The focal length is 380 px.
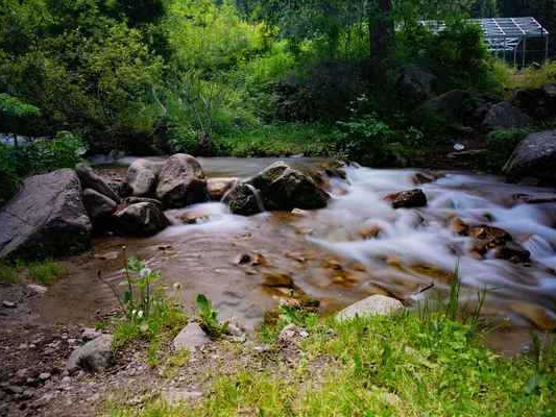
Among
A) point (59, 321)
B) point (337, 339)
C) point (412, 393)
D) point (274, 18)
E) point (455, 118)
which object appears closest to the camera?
point (412, 393)

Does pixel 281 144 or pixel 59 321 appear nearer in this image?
pixel 59 321

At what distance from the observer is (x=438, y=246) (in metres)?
6.33

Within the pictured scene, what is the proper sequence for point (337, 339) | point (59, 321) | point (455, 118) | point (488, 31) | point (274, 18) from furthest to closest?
point (488, 31) → point (274, 18) → point (455, 118) → point (59, 321) → point (337, 339)

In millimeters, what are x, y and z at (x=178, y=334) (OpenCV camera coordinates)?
(-843, 1072, 3237)

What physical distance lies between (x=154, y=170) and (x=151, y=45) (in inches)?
474

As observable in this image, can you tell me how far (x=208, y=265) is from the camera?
18.0ft

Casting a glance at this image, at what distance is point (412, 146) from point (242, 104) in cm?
800

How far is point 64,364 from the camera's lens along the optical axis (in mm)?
3018

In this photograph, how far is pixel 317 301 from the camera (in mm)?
4455

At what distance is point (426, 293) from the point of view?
15.5 ft

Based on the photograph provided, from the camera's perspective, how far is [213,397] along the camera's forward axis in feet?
7.77

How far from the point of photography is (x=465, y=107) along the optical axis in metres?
13.7

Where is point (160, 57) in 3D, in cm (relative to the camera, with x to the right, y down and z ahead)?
(-429, -550, 1386)

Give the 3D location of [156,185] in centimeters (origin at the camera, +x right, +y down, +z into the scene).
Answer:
(-264, -51, 833)

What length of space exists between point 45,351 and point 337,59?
14.2 m

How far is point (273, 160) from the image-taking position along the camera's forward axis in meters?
12.6

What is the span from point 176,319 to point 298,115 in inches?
587

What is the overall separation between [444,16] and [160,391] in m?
17.3

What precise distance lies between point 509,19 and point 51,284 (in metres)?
37.1

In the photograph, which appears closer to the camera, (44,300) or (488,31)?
(44,300)

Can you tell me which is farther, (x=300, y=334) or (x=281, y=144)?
(x=281, y=144)

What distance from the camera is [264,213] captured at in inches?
311
